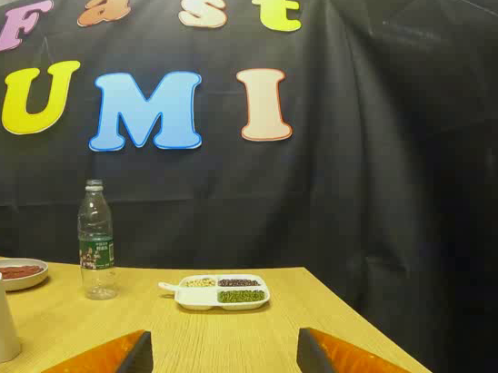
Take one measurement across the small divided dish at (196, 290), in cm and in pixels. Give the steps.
Actual size ≈ 15.2 cm
Edges: (173, 292), (269, 292)
Apparent size = 269 - 173 = 96 px
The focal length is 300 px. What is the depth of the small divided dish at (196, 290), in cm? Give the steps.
Distance = focal length · actual size / apparent size = 300 · 15.2 / 96 = 47.5 cm
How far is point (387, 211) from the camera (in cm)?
75.5
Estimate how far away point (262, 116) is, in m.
0.92
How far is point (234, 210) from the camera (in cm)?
91.4
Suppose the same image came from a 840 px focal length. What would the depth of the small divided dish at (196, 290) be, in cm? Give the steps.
Distance = focal length · actual size / apparent size = 840 · 15.2 / 96 = 133.0 cm
